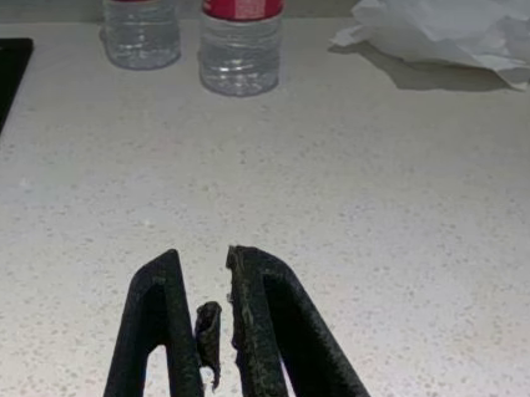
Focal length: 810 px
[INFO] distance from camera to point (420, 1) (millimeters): 706
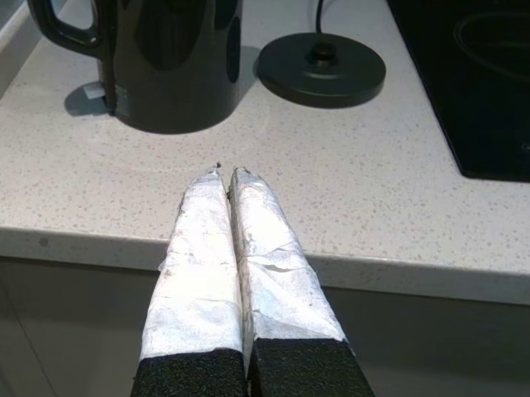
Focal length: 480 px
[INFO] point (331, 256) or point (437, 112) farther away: point (437, 112)
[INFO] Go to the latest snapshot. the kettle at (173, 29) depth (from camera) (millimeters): 392
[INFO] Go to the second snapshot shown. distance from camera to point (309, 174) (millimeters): 430
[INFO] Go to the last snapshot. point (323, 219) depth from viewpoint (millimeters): 389
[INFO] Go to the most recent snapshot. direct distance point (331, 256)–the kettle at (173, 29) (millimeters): 221
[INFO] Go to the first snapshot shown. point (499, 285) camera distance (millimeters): 443
